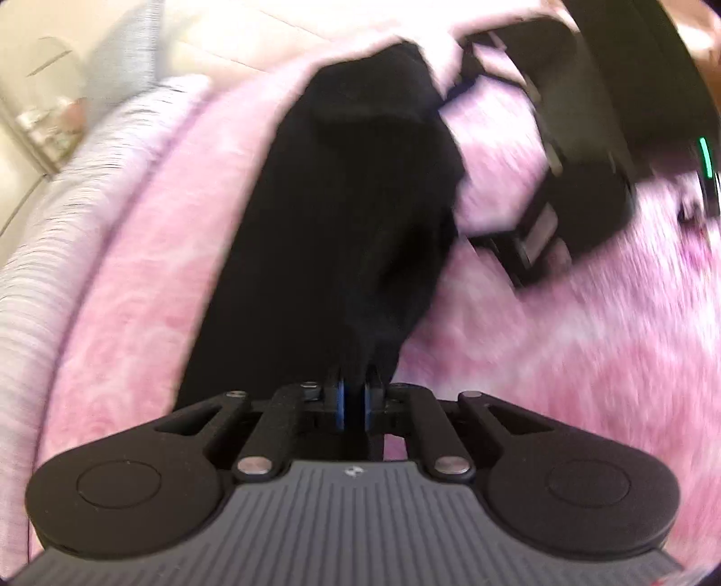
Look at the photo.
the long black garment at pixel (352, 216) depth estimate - 0.239 m
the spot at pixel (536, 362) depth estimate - 0.157 m
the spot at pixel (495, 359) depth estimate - 0.167 m
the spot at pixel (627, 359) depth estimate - 0.133 m
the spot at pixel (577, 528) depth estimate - 0.038 m
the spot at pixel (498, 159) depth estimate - 0.257 m
